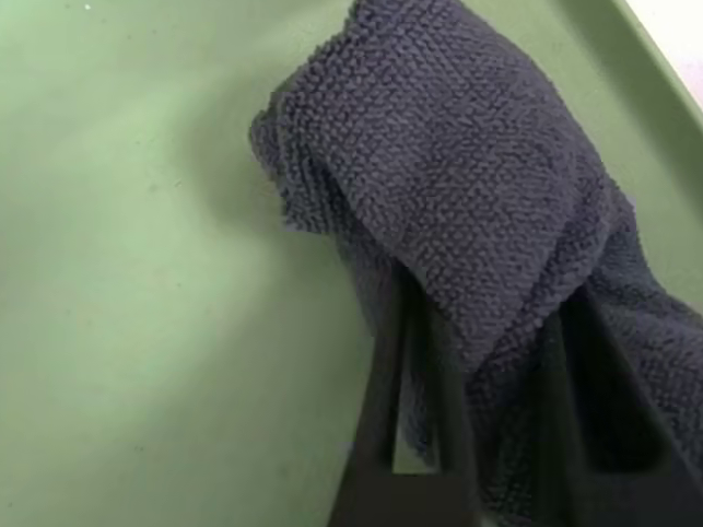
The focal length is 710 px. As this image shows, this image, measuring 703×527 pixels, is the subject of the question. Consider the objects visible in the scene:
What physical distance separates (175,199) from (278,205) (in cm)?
2.1

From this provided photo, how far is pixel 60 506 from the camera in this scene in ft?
0.45

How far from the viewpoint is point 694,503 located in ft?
0.21

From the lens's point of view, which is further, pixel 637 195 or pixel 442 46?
pixel 637 195

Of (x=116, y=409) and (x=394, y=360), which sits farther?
(x=116, y=409)

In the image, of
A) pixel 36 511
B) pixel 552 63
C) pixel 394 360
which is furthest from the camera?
pixel 552 63

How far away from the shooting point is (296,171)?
10.2 centimetres

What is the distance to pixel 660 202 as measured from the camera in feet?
0.51

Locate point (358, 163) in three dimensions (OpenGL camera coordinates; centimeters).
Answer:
(0.1, 1.3, -9.5)

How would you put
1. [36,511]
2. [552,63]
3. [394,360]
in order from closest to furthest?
[394,360] < [36,511] < [552,63]

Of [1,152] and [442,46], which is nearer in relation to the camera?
[442,46]

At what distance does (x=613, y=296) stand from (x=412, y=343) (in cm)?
3.6

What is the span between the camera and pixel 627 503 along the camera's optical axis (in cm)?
6.5

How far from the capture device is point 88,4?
0.15 m

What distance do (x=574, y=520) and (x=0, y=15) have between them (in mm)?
147

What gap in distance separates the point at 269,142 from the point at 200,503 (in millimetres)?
74

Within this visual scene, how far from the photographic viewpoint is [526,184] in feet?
0.31

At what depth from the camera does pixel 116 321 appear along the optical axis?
0.14 meters

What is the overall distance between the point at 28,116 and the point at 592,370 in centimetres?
12.1

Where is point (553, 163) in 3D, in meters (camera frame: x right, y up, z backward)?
(0.028, 0.014, -0.096)

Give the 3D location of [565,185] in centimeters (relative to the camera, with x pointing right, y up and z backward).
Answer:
(3.0, 1.1, -9.6)

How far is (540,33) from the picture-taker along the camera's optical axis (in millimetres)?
159
